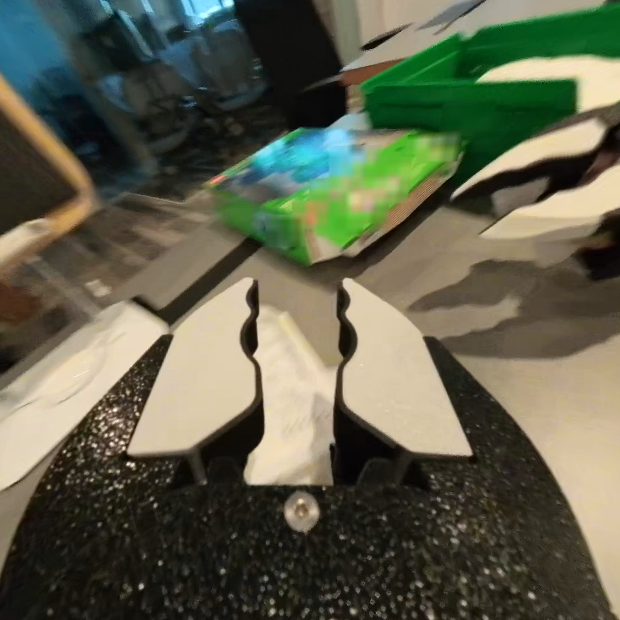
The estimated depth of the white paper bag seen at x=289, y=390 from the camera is 21.7 centimetres.
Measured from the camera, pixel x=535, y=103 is 28.7 centimetres away.
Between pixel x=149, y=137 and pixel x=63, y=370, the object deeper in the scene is pixel x=149, y=137.
